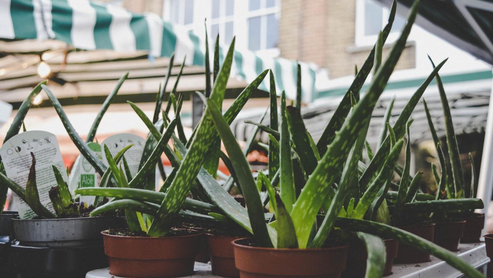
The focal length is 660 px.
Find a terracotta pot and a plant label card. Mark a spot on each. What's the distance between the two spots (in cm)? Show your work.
Terracotta pot: pixel (151, 255), depth ≈ 76.2 cm
Plant label card: pixel (85, 175), depth ≈ 104.3 cm
Gap across the image ≈ 16.4 cm
Depth gap = 104.3 - 76.2 = 28.1 cm
Straight-line distance = √(gap across the image² + depth gap²) = √(16.4² + 28.1²) = 32.5 cm
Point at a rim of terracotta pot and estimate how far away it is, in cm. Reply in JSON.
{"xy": [284, 249], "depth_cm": 65.5}
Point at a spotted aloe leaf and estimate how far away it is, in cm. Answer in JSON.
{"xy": [192, 157], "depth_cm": 70.5}
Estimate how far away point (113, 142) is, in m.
1.016
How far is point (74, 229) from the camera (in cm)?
84.2
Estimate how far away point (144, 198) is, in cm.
74.5
